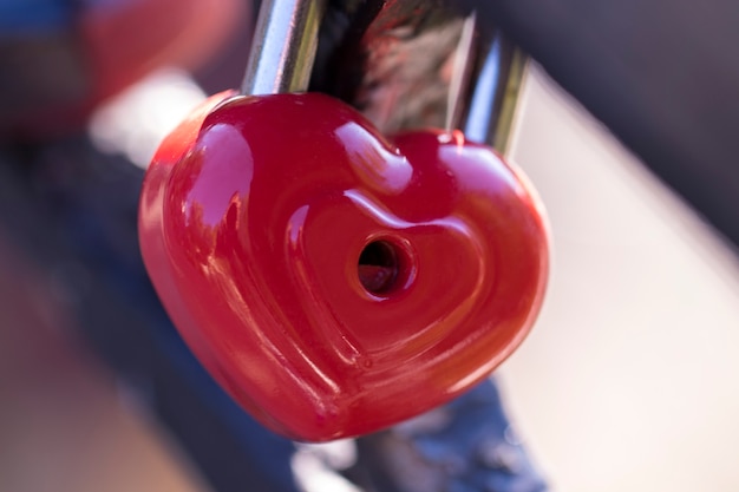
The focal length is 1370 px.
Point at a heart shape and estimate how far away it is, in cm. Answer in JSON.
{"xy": [338, 260], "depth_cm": 12.3}
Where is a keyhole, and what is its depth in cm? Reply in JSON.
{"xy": [379, 267], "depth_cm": 13.0}
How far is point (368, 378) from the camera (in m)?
0.127
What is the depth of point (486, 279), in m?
0.130
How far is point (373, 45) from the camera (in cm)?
13.1
